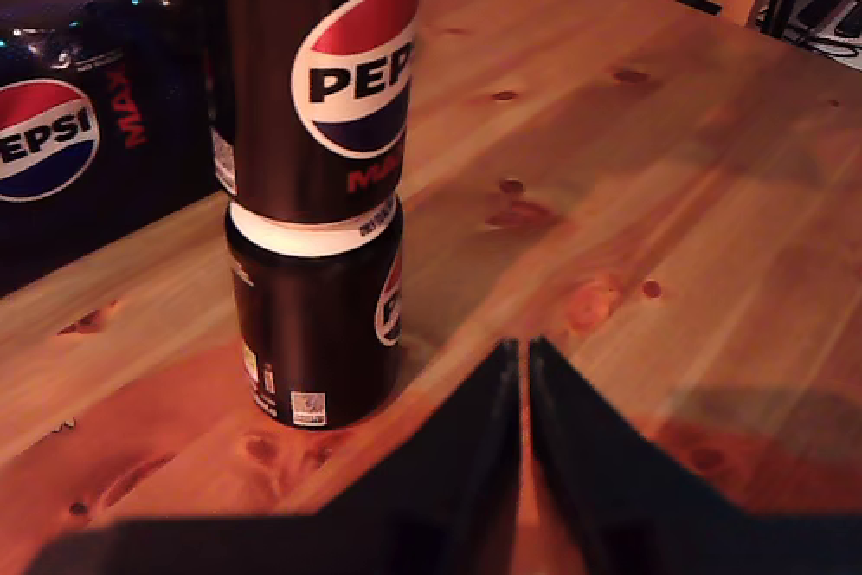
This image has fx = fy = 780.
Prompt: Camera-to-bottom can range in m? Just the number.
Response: 0.278

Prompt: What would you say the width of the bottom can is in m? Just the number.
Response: 0.060

